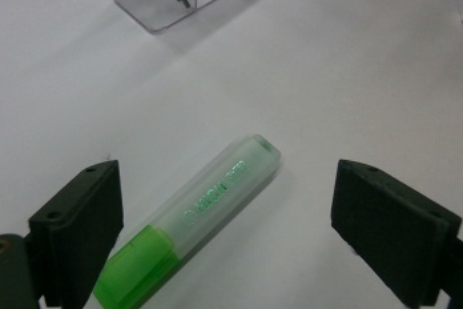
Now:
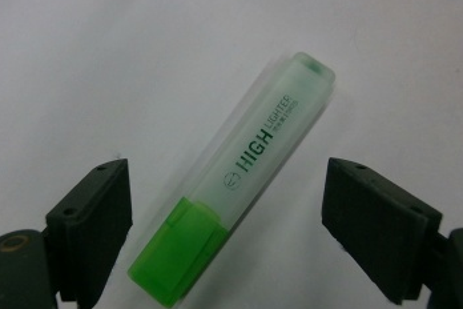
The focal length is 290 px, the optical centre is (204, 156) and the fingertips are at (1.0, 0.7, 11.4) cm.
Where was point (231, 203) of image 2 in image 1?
[185, 235]
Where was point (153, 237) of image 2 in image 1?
[115, 255]
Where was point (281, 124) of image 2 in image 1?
[234, 180]
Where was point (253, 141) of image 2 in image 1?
[211, 190]
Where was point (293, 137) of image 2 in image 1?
[243, 192]
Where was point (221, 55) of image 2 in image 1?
[200, 127]
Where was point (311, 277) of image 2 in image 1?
out of view
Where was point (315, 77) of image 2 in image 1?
[265, 152]
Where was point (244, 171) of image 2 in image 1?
[200, 211]
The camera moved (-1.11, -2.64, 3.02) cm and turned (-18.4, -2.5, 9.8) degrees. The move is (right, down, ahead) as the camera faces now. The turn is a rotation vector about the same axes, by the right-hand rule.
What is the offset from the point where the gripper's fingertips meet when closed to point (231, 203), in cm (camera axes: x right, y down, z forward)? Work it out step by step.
Match in image 1: (185, 235)
Lens distortion: small
Corrected for the turn = (185, 235) rotated by (18.4, 2.5, -9.8) degrees = (204, 141)
Disparity in y = 141 - 203 = -62 px
Pixels from centre = 141 - 156 = -15 px
Depth = (focal length · move down - pixels from centre · move ahead) / disparity = (290 · (-2.64) - (-15) · 3.02) / (-62) = (-765.6 - (-45.3)) / (-62) = -720.3 / (-62) = 11.6 cm
Right of the camera = (x - centre x) · depth / focal length = (231 - 204) · 11.6 / 290 = 1.1 cm
Down from the camera = (y - centre y) · depth / focal length = (203 - 156) · 11.6 / 290 = 1.9 cm
Offset = (right, down, depth) - fingertips = (1.1, 1.9, 11.6) - (1.0, 0.7, 11.4) = (0.1, 1.2, 0.2) cm
Between the fingers? maybe
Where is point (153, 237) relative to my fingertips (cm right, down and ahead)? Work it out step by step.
Match in image 1: (115, 255)
Lens distortion: small
Corrected for the turn = (115, 255) rotated by (18.4, 2.5, -9.8) degrees = (143, 170)
Disparity in y = 170 - 237 = -67 px
Pixels from centre = 170 - 156 = 14 px
Depth = (focal length · move down - pixels from centre · move ahead) / disparity = (290 · (-2.64) - 14 · 3.02) / (-67) = (-765.6 - 42.28) / (-67) = -807.88 / (-67) = 12.1 cm
Right of the camera = (x - centre x) · depth / focal length = (153 - 204) · 12.1 / 290 = -2.1 cm
Down from the camera = (y - centre y) · depth / focal length = (237 - 156) · 12.1 / 290 = 3.4 cm
Offset = (right, down, depth) - fingertips = (-2.1, 3.4, 12.1) - (1.0, 0.7, 11.4) = (-3.1, 2.7, 0.7) cm
Between the fingers? no
